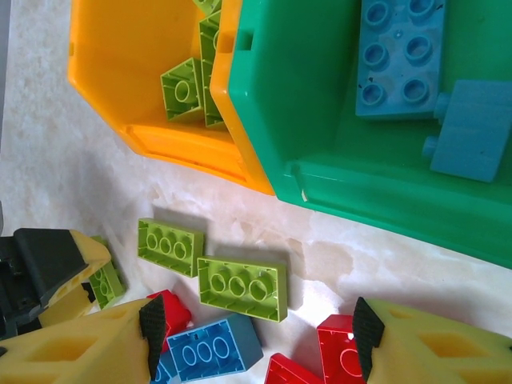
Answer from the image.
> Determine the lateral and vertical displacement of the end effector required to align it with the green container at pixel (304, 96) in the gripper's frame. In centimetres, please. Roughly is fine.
Shift 2 centimetres to the right and 5 centimetres up.
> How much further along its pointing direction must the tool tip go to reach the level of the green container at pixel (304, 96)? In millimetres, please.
Estimated 62 millimetres.
